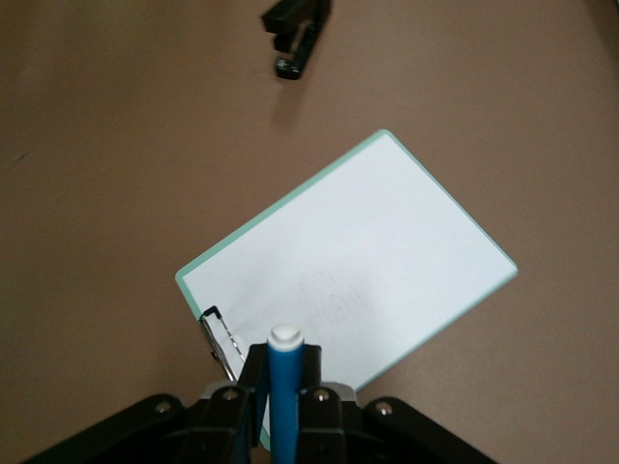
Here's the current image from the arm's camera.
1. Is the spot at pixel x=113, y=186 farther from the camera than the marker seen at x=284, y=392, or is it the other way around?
spot at pixel x=113, y=186
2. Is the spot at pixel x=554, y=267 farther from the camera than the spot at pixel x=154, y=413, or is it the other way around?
spot at pixel x=554, y=267
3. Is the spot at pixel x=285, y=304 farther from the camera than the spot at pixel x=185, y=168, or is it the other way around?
spot at pixel x=185, y=168
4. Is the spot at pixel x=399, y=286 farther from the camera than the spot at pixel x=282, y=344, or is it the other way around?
spot at pixel x=399, y=286
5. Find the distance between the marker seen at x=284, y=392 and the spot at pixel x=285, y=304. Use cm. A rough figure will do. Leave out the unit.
26
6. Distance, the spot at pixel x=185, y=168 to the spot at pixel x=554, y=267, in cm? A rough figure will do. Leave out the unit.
44
